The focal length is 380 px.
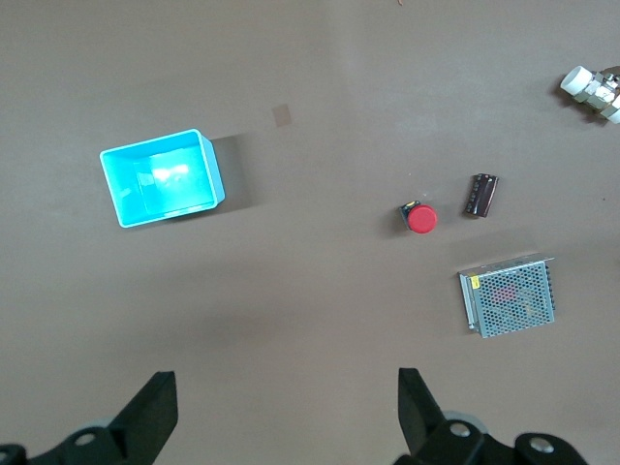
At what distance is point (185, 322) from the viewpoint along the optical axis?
612 millimetres

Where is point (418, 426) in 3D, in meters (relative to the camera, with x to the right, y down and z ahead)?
(0.034, 0.061, 0.121)

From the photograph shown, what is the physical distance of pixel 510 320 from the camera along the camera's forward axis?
0.565 metres

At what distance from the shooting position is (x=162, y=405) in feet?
0.448

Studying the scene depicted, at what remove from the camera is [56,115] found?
1.873 feet

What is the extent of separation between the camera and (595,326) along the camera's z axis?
1.930ft

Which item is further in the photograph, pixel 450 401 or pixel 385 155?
pixel 450 401

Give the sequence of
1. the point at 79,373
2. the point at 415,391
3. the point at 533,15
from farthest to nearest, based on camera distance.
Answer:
1. the point at 79,373
2. the point at 533,15
3. the point at 415,391

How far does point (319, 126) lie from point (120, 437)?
0.506 m

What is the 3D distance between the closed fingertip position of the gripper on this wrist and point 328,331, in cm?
45.3

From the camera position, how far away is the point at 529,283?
22.00 inches

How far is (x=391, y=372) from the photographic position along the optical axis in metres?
0.612

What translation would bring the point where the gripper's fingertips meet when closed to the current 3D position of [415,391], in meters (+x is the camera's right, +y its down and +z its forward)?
(0.045, -0.009, -0.036)

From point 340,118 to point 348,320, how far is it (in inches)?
12.32

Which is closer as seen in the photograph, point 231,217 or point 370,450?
point 231,217

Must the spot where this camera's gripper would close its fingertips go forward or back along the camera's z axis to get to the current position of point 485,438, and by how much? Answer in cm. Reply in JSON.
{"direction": "back", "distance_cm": 6.2}

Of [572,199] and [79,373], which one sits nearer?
[572,199]

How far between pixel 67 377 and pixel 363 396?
50.4 centimetres

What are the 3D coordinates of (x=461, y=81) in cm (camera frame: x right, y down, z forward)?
(21.6, -22.6, 54.3)

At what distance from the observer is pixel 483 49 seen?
0.535 metres

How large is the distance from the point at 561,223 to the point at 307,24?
18.95 inches

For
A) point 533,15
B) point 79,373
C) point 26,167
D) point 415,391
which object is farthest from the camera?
point 79,373

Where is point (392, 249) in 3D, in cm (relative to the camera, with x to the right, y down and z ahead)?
(12.4, 2.0, 58.3)

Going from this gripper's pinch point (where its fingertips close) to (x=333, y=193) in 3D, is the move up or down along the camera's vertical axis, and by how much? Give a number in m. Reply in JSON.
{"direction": "up", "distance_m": 0.129}

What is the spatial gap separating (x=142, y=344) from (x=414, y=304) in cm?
44.9

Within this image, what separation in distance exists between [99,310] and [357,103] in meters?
0.530

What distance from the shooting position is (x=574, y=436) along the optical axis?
2.023 feet
